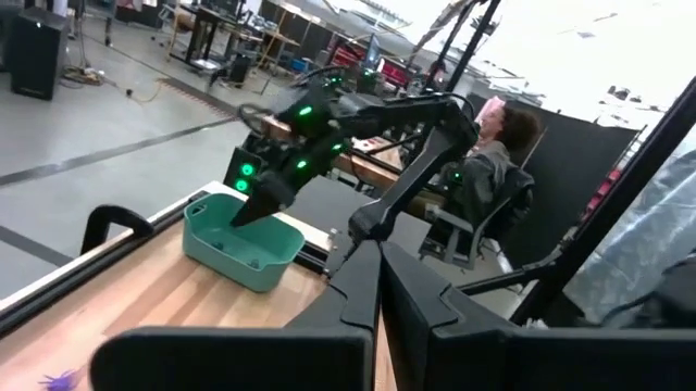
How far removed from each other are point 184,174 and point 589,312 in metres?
3.124

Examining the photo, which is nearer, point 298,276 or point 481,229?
point 298,276

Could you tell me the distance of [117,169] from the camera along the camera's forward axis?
237.7 cm

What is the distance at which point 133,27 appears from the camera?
5.849 metres

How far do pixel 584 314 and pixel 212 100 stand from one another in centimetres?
463.0

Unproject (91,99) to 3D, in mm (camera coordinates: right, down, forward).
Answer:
(-2360, -906, 3181)

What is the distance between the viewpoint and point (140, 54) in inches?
195.76

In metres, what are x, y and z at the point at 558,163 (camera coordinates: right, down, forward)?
(2.075, -0.348, 3.482)

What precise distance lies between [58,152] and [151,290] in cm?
240.7

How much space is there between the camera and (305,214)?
173.7 cm

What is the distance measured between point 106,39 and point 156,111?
7.895 feet

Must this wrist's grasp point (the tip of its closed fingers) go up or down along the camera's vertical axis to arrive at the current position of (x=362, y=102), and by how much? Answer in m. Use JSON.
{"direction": "up", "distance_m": 0.164}

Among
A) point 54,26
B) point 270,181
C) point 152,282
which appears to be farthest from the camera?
point 54,26

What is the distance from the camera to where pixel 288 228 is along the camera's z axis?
700mm

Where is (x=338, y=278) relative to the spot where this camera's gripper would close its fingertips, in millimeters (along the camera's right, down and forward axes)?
(-13, -2, -33)

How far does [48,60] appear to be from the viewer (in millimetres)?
2695

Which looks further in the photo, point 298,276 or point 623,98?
point 623,98

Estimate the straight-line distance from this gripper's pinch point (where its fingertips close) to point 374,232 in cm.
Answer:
58.6

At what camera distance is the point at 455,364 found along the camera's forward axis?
1.98 inches

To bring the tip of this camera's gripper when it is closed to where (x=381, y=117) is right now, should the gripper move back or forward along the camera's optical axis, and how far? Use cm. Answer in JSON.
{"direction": "forward", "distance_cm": 43.5}

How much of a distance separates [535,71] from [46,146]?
17.280 feet

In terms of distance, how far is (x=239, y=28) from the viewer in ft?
16.996

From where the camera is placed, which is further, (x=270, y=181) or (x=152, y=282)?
(x=152, y=282)

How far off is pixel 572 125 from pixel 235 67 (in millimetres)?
4607

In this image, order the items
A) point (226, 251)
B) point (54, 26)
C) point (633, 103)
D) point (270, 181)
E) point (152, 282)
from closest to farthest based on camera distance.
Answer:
point (270, 181), point (152, 282), point (226, 251), point (54, 26), point (633, 103)

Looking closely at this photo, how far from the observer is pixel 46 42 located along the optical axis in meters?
2.639

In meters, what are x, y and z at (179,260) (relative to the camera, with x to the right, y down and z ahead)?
(-0.292, 0.106, 0.601)
